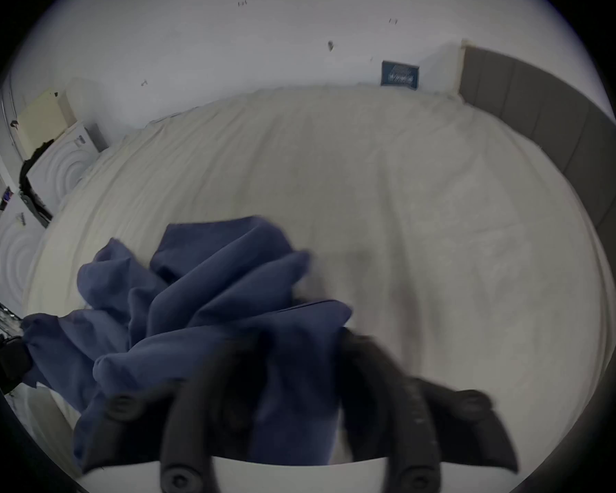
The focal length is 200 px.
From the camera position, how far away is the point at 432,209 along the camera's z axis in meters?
0.170

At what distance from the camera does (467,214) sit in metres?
0.163

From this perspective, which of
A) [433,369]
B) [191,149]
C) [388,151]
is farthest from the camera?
[191,149]

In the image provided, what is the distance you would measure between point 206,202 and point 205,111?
57.4cm

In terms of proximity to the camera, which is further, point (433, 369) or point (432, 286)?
point (432, 286)

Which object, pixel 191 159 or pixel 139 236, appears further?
pixel 191 159

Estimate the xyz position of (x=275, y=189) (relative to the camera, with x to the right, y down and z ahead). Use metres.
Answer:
(-0.035, -0.062, 0.204)

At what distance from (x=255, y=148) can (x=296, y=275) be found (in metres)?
0.219

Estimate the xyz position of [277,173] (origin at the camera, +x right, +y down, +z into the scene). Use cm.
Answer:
(-3.6, -8.6, 22.0)

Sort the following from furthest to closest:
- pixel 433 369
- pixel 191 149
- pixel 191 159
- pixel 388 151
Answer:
pixel 191 149 → pixel 191 159 → pixel 388 151 → pixel 433 369

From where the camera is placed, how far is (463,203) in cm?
17.1

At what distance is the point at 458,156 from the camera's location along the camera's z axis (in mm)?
218

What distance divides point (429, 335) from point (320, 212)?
13.9cm

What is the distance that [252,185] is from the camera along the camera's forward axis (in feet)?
0.698

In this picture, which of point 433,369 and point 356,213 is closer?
point 433,369

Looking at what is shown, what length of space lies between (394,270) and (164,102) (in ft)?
4.177

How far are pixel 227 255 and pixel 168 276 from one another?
7.9cm

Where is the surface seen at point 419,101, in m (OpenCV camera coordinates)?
(0.325, -0.416, 0.402)

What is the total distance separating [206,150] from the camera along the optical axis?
11.32 inches

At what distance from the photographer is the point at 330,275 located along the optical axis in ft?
0.481

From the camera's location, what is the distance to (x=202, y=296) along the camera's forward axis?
0.409 ft

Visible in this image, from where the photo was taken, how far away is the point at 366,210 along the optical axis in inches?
6.96

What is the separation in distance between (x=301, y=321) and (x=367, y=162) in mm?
197
